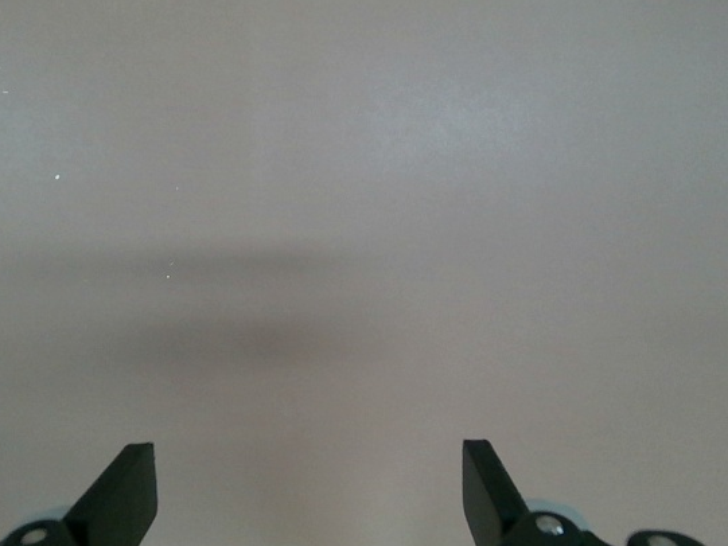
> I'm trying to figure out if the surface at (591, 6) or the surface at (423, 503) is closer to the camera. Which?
Of the surface at (591, 6) and the surface at (423, 503), nearest the camera position is the surface at (591, 6).
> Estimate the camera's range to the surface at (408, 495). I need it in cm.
The depth of the surface at (408, 495) is 62 centimeters.
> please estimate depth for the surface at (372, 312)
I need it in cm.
From where the picture was taken, the surface at (372, 312) is about 58 centimeters away.
